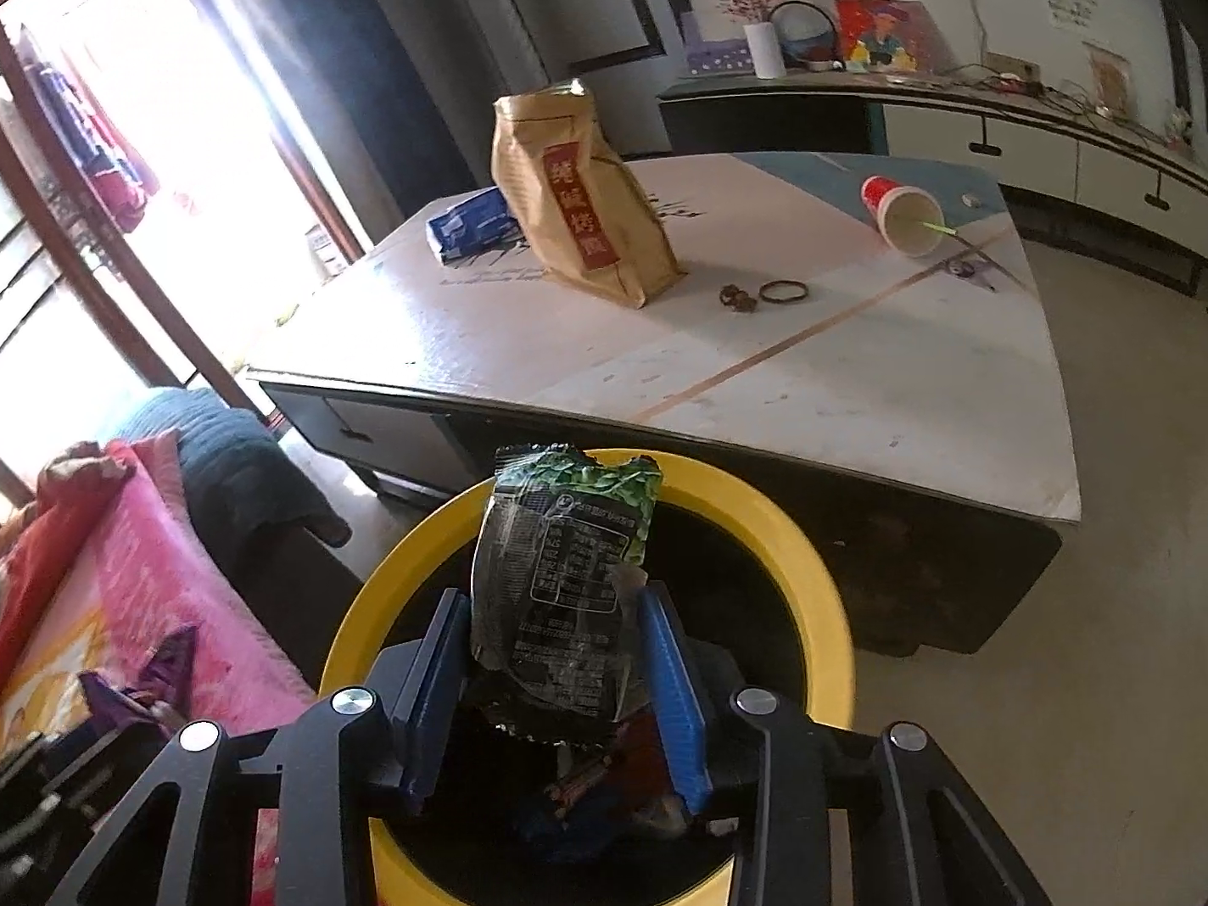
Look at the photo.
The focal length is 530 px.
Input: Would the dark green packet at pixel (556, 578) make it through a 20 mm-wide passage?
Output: Nope.
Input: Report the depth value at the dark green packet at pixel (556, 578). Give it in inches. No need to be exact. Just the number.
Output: 5
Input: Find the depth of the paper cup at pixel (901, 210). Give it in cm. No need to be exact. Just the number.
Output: 40
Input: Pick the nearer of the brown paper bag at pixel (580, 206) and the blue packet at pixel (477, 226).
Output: brown paper bag
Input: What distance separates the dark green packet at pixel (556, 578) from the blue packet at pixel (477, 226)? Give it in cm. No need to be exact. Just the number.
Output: 84
